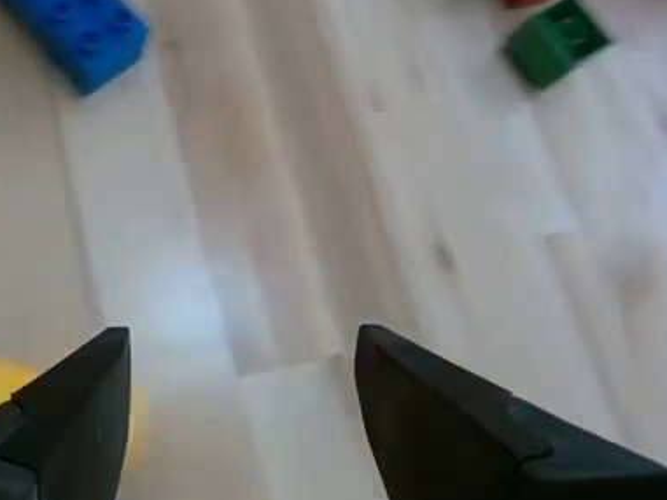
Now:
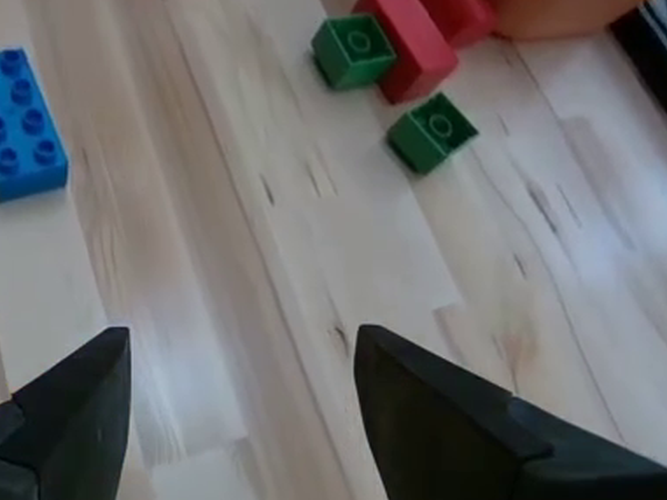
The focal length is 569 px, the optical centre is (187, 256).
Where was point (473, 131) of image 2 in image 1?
[605, 41]
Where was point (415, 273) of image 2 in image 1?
[526, 195]
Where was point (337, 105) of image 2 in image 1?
[450, 5]
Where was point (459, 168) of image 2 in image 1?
[582, 83]
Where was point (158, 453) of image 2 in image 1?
[251, 362]
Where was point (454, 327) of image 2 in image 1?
[566, 256]
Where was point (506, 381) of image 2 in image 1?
[617, 317]
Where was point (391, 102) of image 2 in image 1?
[510, 5]
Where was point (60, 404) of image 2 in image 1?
on the gripper
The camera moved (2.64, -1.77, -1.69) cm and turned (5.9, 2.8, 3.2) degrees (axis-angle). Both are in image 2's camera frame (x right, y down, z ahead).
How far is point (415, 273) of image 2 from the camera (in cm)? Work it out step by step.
Match in image 1: (526, 195)
Lens distortion: small
Corrected for the turn = (526, 195) rotated by (-5.9, -2.8, -3.2) degrees = (485, 237)
Parallax in x = 485 - 415 = 70 px
Pixels from centre = 485 - 187 = 298 px
Depth = (focal length * move right - pixels from centre * move ahead) / parallax = (569 * 2.64 - 298 * (-1.69)) / 70 = (1502.16 - (-503.62)) / 70 = 2005.78 / 70 = 28.7 cm
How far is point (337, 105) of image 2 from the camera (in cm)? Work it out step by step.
Match in image 1: (450, 5)
Lens distortion: small
Corrected for the turn = (450, 5) rotated by (-5.9, -2.8, -3.2) degrees = (396, 64)
Parallax in x = 396 - 337 = 59 px
Pixels from centre = 396 - 187 = 209 px
Depth = (focal length * move right - pixels from centre * move ahead) / parallax = (569 * 2.64 - 209 * (-1.69)) / 59 = (1502.16 - (-353.21)) / 59 = 1855.37 / 59 = 31.4 cm
